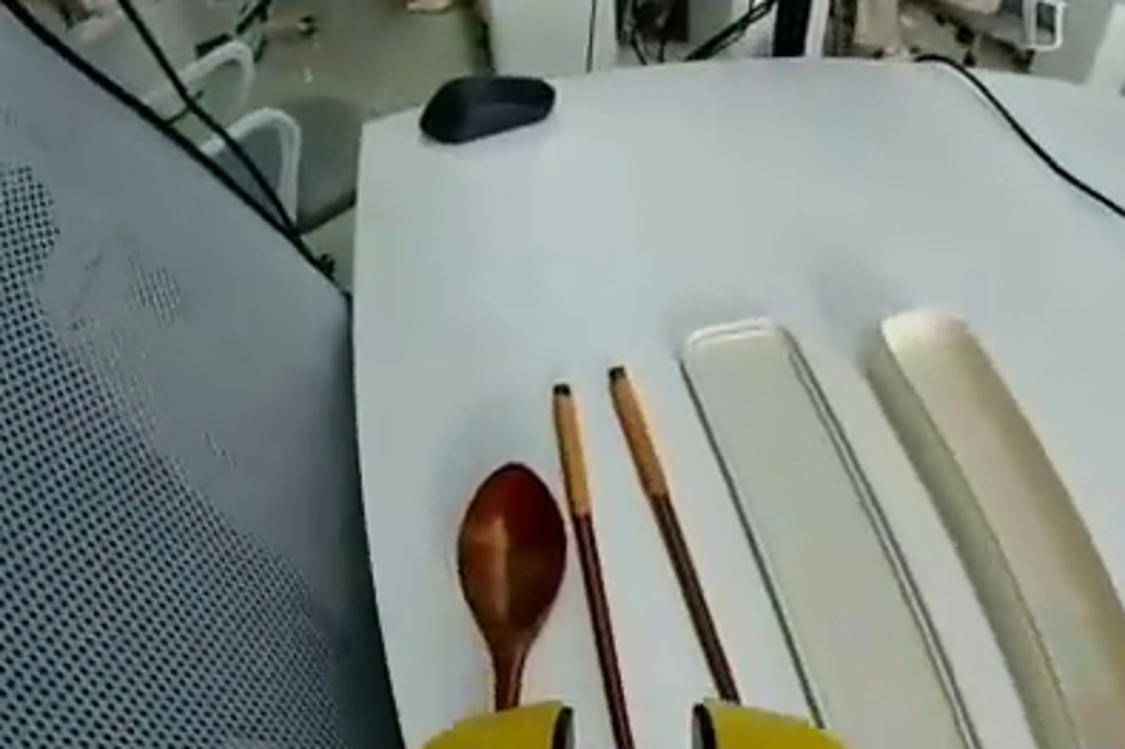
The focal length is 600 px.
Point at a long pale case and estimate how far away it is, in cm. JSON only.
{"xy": [853, 613], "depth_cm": 20.5}
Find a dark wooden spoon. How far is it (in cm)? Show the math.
Location: (511, 542)
Edges: (462, 586), (559, 586)
Size in pixels = 559 − 462 = 97 px
Real size ≈ 3.5 cm
Depth = focal length × real size ÷ size in pixels = 600 × 3.5 ÷ 97 = 21.6 cm
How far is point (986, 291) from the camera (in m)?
0.30
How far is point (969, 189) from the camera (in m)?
0.36
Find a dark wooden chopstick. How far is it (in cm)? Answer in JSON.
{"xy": [562, 391], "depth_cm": 26.0}
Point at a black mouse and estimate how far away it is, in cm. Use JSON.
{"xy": [471, 106], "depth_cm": 37.4}
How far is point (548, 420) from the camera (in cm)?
25.5
